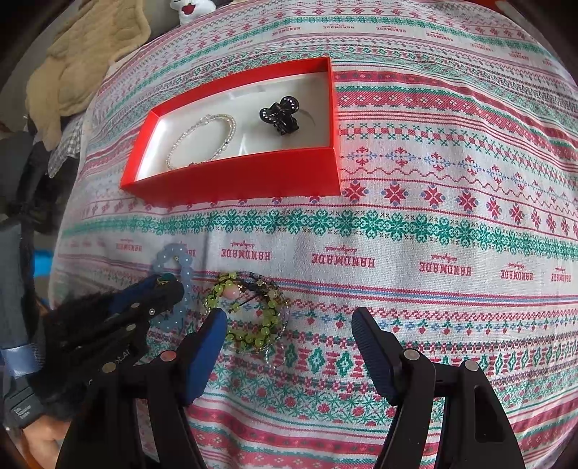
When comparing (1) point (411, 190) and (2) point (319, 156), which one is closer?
(2) point (319, 156)

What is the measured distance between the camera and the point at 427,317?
0.120m

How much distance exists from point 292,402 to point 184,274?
133 millimetres

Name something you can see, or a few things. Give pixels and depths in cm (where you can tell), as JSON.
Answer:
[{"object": "box", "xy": [231, 180], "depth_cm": 13.9}, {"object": "green bracelet", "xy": [249, 310]}]

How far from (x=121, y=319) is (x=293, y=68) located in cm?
21.5

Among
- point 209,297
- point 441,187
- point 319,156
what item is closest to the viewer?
point 319,156

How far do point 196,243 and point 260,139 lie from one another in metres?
0.098

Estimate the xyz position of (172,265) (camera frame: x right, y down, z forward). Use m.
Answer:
(-0.105, 0.011, 0.180)

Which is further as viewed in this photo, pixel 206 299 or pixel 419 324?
pixel 206 299

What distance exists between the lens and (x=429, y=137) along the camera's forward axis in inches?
5.25

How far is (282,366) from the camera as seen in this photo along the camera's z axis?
13.6cm

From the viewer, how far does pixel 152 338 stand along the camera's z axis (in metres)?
0.172

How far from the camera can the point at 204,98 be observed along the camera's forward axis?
15.3cm

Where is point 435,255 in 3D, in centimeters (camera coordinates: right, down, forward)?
(9.4, 0.2, 12.3)

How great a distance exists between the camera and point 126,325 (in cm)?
11.2

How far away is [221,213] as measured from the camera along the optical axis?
171 millimetres

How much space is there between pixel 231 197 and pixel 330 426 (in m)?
0.183

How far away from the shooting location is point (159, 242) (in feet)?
0.623
